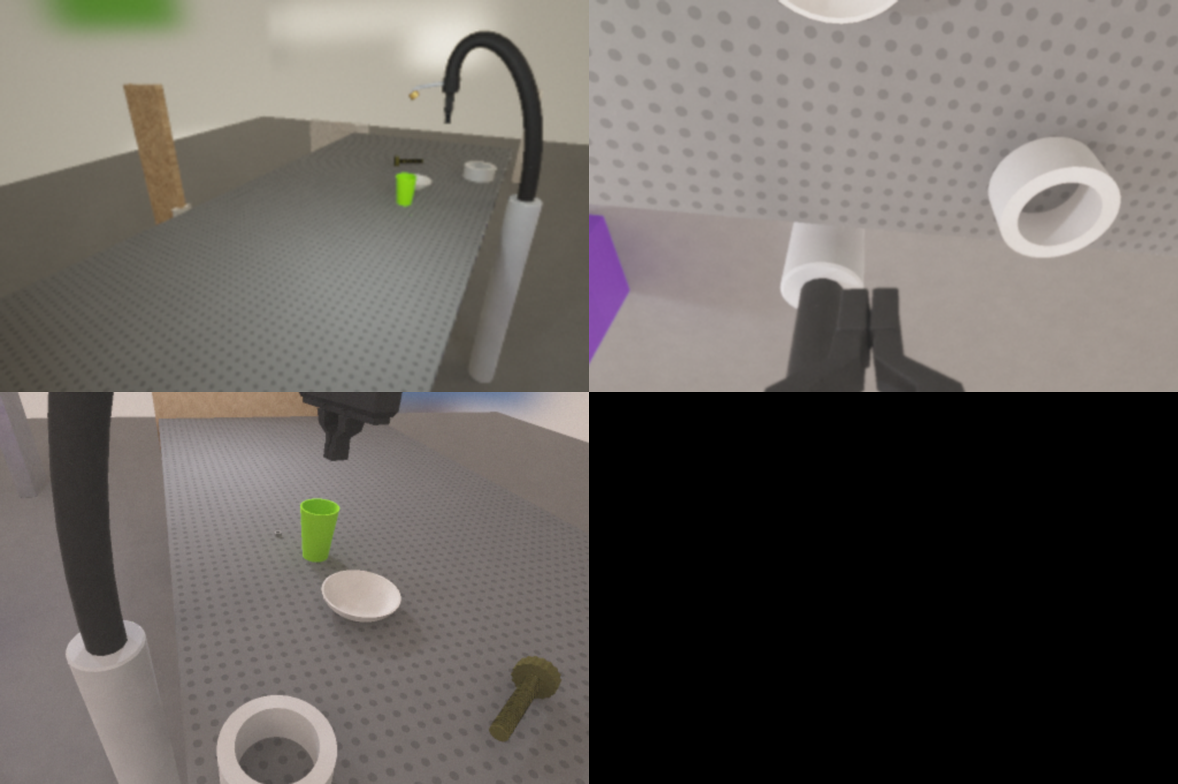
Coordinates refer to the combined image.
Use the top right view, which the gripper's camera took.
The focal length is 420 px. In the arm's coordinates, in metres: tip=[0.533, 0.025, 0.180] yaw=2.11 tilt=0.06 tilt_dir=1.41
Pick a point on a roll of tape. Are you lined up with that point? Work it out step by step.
Roll of tape: at (1063, 219)
Going straight down, the gripper lands at: (871, 46)
Gap right in the image ~ 0.180 m
Gap up in the image ~ -0.170 m
Image right, in the arm's axes = (cos(yaw), sin(yaw)) = (cos(2.11), sin(2.11)) = (-0.513, 0.858)
Image up, in the arm's axes = (-sin(yaw), cos(yaw)) = (-0.858, -0.513)
Move = gap right * image right + gap up * image up = 0.180 * (-0.513, 0.858) + (-0.170) * (-0.858, -0.513) = (0.054, 0.242) m
New position = tip + move = (0.533, 0.025) + (0.054, 0.242) = (0.587, 0.267) m
Distance to move = sqrt(0.054**2 + 0.242**2) = 0.248 m
Lined up (within 0.02 m)? 0.248 >= 0.02, so no
